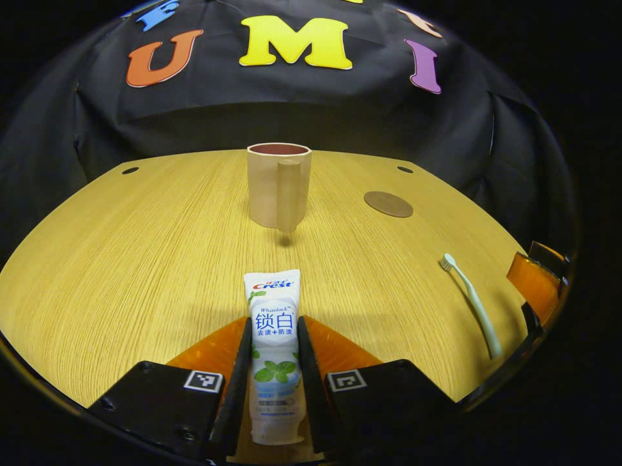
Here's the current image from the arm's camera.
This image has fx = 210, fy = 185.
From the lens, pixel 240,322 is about 12.6 cm away.
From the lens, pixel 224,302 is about 15.3 cm away.
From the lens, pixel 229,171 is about 39.2 cm away.
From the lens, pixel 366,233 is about 25.9 cm away.
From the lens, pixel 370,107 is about 51.5 cm away.
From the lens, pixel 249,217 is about 26.1 cm away.
